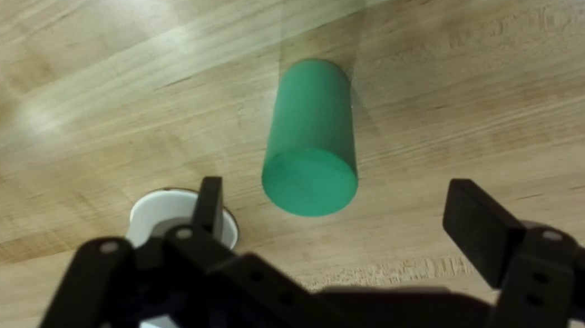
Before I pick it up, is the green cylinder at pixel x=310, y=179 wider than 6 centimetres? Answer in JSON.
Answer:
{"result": false}
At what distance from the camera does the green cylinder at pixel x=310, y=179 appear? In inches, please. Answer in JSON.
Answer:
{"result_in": 6.1}
